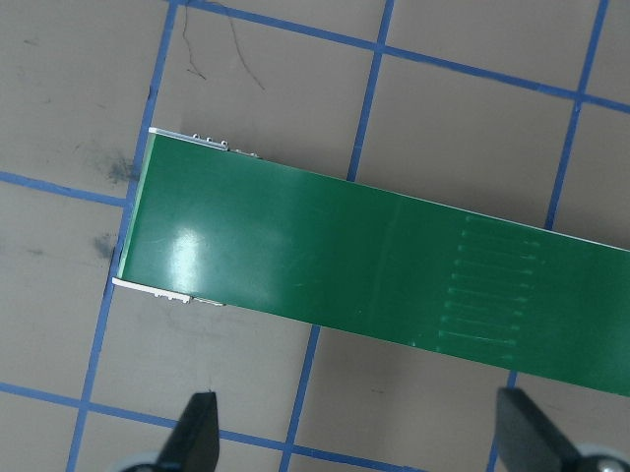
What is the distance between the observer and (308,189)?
455 mm

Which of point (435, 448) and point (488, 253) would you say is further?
point (435, 448)

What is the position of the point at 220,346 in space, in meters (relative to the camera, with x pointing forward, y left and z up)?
(0.528, 0.116, -0.132)

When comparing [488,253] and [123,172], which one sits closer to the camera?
[488,253]

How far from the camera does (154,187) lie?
0.452 m

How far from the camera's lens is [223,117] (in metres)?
0.525

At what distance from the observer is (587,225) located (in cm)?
54.2

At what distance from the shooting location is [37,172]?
51.7 cm

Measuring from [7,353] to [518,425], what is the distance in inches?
22.69

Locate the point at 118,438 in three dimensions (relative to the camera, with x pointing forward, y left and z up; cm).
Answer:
(52.6, 23.4, -23.8)

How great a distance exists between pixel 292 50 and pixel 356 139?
4.96 inches

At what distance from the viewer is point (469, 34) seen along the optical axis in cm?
53.3

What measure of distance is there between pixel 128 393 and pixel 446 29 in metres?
0.562

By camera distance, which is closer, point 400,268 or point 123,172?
point 400,268

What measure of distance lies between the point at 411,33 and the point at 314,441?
0.490 metres

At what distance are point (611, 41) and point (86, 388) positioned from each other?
74.1cm

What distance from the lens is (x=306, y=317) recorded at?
457 mm

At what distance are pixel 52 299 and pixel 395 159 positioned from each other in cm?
42.6

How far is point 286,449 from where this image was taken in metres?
0.532

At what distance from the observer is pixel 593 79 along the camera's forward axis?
0.539 m

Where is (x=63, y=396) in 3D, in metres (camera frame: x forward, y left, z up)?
(0.523, 0.296, -0.189)
